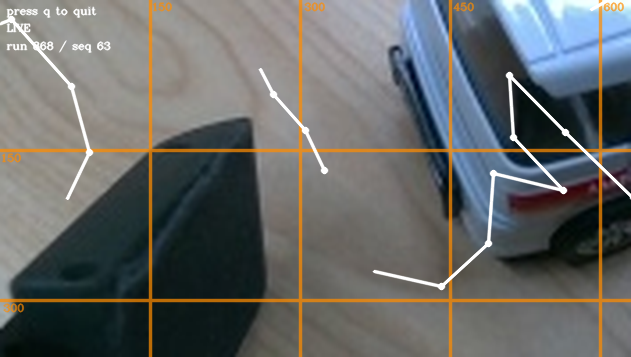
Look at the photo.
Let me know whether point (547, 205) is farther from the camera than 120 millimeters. no
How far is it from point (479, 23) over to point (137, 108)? 64 millimeters
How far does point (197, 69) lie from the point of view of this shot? 124 millimeters
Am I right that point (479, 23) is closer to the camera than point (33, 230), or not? yes
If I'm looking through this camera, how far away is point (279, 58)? 122 millimeters
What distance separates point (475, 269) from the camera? 104 millimeters
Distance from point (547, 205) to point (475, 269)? 18 millimeters
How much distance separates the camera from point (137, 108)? 123 millimeters
